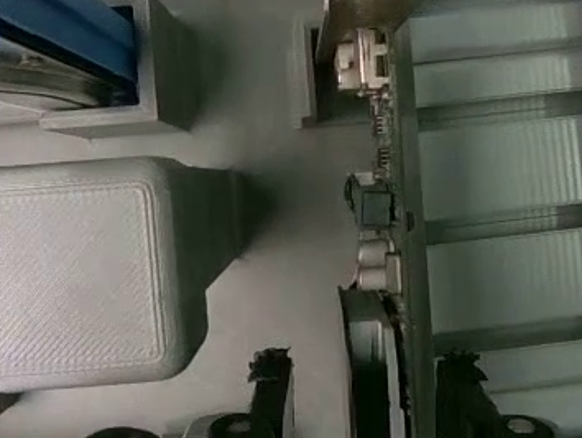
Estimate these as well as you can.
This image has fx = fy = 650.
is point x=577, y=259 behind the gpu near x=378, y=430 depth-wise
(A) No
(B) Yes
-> (B)
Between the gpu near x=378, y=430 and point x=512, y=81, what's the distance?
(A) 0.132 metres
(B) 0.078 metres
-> (A)
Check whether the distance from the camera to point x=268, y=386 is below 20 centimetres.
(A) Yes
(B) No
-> (A)
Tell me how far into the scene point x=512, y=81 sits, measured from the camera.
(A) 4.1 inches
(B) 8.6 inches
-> (B)
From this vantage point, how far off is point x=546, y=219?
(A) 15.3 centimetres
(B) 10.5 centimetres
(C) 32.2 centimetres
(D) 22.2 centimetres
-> (D)
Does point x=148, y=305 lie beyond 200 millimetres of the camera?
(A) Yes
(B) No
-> (B)
